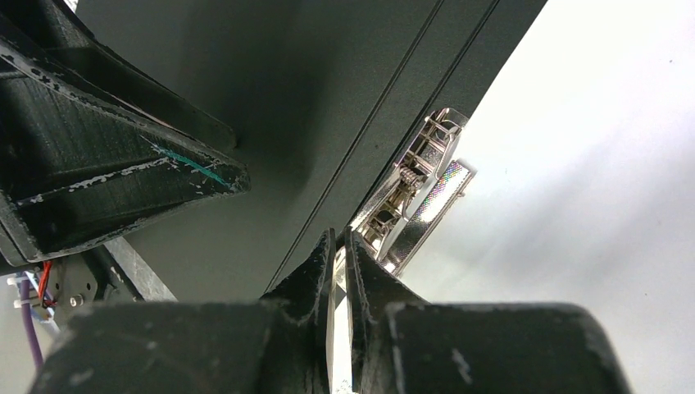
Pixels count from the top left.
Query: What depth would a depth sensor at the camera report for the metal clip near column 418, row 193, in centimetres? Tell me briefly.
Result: 15.3 cm, roughly.
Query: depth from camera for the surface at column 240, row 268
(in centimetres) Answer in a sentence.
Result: The camera is 21.4 cm from the surface at column 240, row 268.
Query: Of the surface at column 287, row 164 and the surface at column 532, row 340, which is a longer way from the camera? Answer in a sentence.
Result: I think the surface at column 287, row 164.
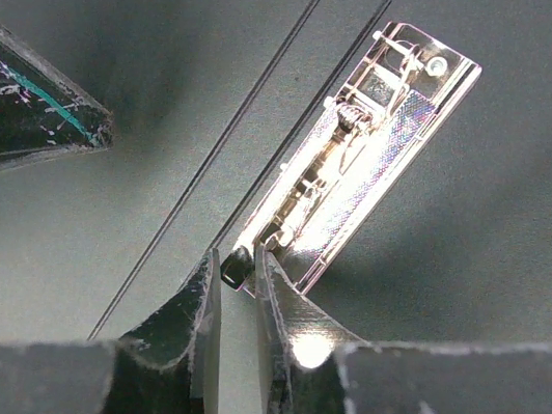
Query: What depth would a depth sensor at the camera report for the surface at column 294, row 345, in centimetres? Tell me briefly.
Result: 7.4 cm, roughly.
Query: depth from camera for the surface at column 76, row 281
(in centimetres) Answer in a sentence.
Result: The camera is 17.8 cm from the surface at column 76, row 281.
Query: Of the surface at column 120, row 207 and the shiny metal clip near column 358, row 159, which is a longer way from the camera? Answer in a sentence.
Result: I think the surface at column 120, row 207.
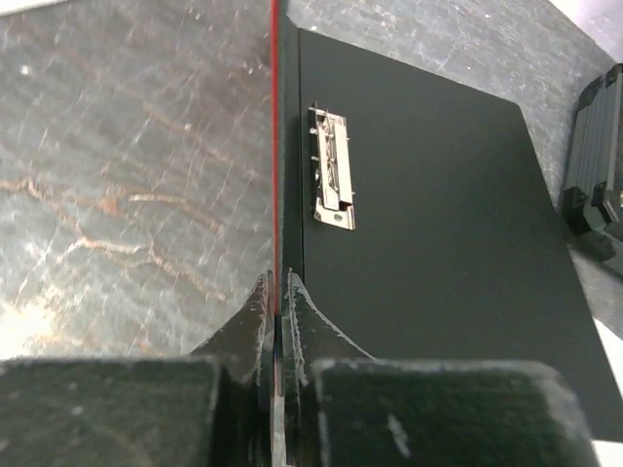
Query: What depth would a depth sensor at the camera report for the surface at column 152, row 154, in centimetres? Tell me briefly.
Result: 26.6 cm, roughly.
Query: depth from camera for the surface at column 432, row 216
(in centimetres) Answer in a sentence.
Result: The camera is 31.9 cm from the surface at column 432, row 216.
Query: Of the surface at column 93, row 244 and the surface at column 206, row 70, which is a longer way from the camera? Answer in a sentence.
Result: I think the surface at column 206, row 70.
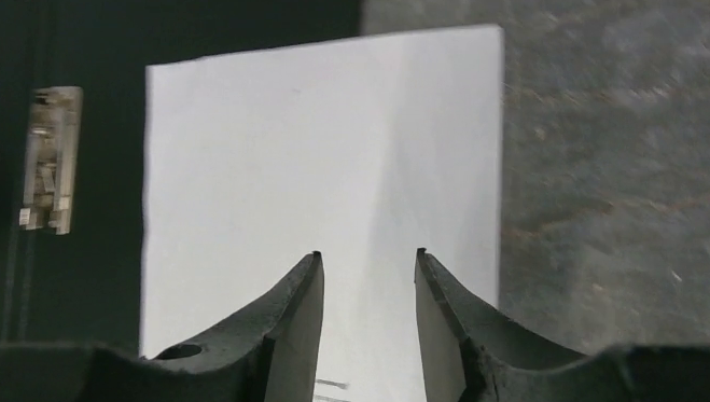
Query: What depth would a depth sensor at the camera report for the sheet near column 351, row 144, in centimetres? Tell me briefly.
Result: 23.9 cm, roughly.
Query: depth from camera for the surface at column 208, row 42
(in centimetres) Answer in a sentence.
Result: The camera is 27.9 cm from the surface at column 208, row 42.
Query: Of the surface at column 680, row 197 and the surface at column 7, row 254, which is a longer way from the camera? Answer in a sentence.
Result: I think the surface at column 7, row 254.
